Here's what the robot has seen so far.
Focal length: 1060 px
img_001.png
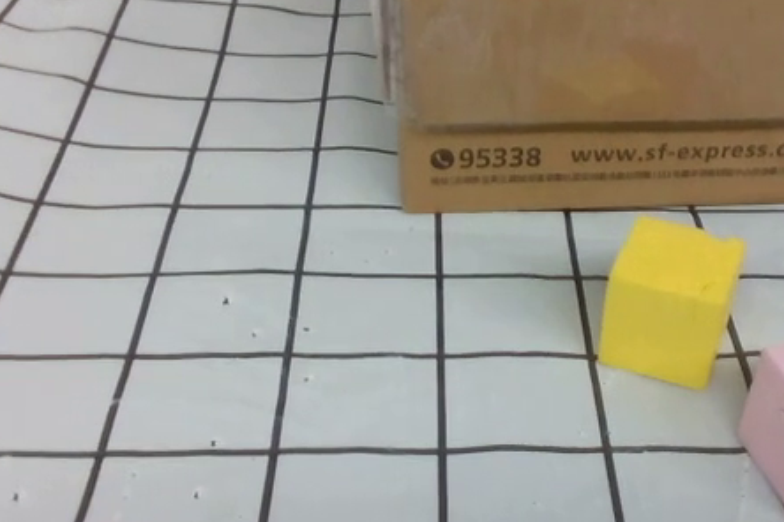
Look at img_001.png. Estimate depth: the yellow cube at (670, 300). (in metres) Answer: approximately 0.306 m
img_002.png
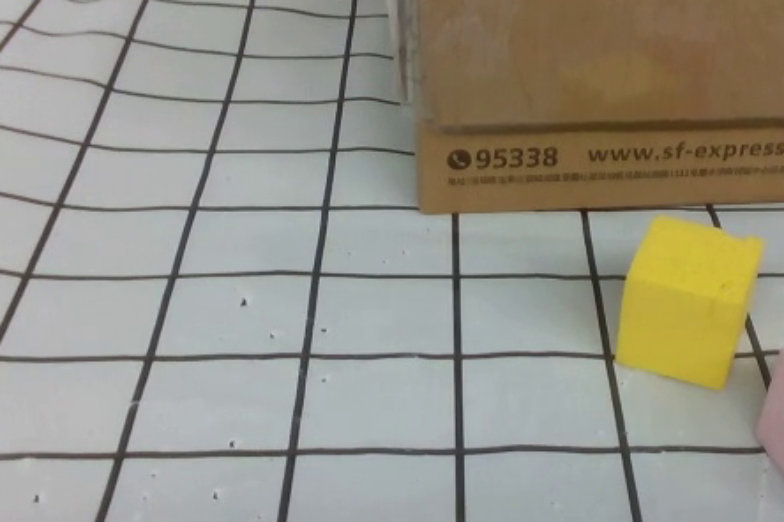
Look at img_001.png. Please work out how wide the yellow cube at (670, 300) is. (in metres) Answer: approximately 0.035 m
